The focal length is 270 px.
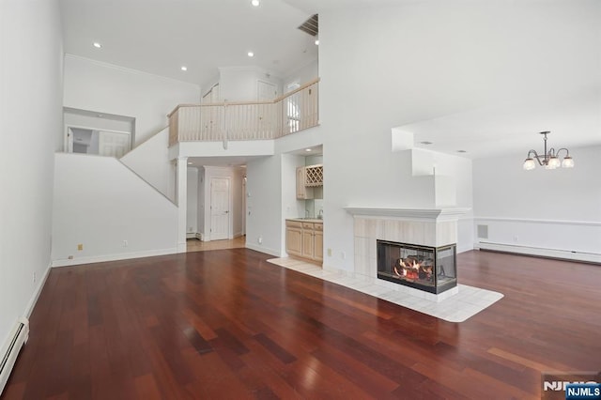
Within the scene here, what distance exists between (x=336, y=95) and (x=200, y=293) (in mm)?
4103

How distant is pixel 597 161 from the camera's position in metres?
5.66

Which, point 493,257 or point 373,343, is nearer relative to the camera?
point 373,343

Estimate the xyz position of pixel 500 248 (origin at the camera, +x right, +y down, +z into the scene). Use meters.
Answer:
(5.12, 1.24, 7.04)

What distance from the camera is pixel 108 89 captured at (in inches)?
320

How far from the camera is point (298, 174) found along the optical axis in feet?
22.0

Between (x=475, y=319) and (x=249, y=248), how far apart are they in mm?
5657

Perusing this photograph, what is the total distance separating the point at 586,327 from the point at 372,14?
5022 mm

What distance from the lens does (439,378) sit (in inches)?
81.3

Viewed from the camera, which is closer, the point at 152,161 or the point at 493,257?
the point at 493,257

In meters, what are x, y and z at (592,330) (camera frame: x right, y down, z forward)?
(2.99, 1.35, 2.81)

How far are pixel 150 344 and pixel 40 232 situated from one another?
9.91 feet

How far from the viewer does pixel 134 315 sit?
10.5 ft

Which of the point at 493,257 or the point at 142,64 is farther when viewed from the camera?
the point at 142,64

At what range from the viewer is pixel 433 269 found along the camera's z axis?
12.4ft

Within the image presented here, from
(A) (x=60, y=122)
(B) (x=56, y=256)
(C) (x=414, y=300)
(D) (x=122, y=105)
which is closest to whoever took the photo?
(C) (x=414, y=300)

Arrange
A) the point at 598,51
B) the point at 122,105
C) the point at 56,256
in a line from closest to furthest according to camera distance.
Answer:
the point at 598,51 → the point at 56,256 → the point at 122,105

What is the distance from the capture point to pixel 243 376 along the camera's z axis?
82.4 inches

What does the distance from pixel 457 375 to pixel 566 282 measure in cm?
389

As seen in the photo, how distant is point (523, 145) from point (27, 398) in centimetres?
762

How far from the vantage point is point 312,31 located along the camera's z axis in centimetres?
656

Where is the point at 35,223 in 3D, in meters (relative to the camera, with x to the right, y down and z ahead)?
(-3.46, 0.30, 3.57)

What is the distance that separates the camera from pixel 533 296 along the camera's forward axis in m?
3.83
